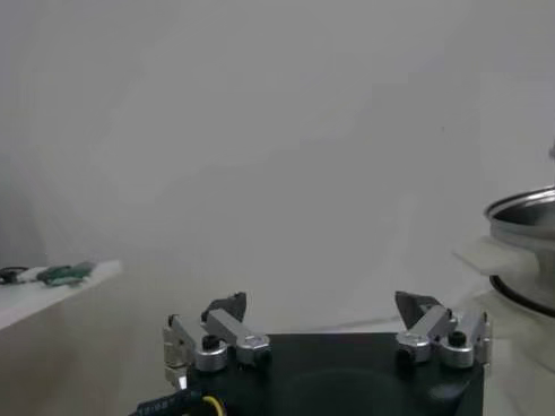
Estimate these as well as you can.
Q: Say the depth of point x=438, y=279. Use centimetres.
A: I'd say 65.3 cm.
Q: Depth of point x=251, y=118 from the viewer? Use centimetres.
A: Around 68.0 cm.
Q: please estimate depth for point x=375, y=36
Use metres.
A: Around 0.629 m.
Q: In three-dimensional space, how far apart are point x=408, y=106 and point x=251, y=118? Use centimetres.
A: roughly 27.7 cm
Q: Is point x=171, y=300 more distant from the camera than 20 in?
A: yes
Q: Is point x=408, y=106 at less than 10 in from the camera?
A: no
